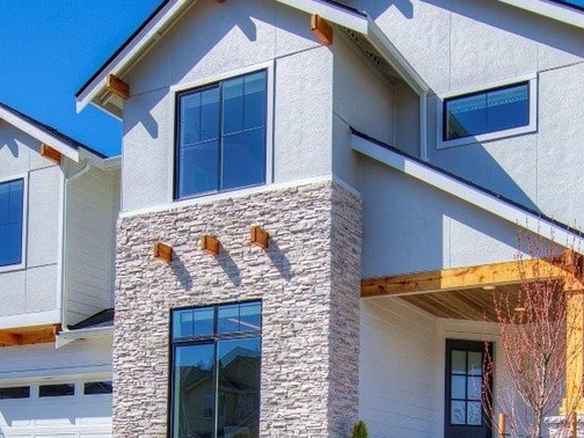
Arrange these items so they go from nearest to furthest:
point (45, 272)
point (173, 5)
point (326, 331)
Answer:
point (326, 331) → point (173, 5) → point (45, 272)

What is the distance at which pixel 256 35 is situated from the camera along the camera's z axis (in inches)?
524

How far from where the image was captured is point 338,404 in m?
11.7

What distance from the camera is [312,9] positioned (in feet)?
41.2

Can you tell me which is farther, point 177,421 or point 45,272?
point 45,272

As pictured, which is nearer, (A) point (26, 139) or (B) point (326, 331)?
(B) point (326, 331)

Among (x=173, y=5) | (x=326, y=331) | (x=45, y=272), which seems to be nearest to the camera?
(x=326, y=331)

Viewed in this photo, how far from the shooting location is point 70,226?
54.6 ft

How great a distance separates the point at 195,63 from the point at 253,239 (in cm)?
303

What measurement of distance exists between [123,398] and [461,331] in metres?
5.40

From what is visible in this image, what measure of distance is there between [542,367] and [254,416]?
4.03m

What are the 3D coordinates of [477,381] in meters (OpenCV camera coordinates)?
(3.03, 2.65, 14.85)

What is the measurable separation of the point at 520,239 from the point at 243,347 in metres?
3.92

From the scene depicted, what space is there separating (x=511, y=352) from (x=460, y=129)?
4.47 metres

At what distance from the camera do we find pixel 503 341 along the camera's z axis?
10.6m

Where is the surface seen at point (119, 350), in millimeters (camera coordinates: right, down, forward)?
(-2497, 1920, 13627)

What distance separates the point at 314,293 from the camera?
39.0ft

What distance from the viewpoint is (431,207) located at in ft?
40.6

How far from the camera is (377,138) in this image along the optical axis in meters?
13.5

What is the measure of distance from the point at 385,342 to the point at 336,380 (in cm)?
170

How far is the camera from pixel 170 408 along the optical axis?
509 inches

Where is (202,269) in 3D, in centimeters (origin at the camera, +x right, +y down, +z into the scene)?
(-124, 70, 1298)
